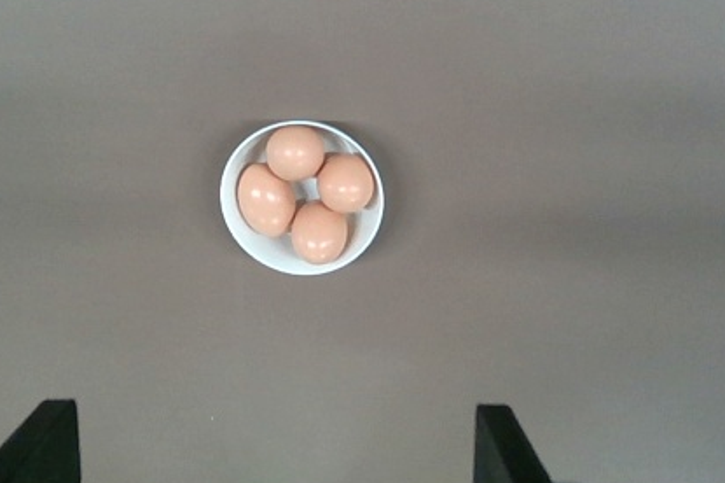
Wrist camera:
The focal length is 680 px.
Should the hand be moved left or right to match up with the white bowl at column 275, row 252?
The white bowl? left.
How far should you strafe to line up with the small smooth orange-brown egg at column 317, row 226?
About 6mm to the right, I think.
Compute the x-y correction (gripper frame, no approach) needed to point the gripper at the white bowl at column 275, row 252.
You'd move 26mm to the left and 42mm down.
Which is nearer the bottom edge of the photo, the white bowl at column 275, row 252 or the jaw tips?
The jaw tips are closer to the bottom edge than the white bowl at column 275, row 252.
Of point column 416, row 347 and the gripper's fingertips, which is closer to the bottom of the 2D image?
The gripper's fingertips are nearer the bottom of the 2D image than point column 416, row 347.
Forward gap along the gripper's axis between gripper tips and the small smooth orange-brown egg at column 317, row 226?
Roughly 330mm.
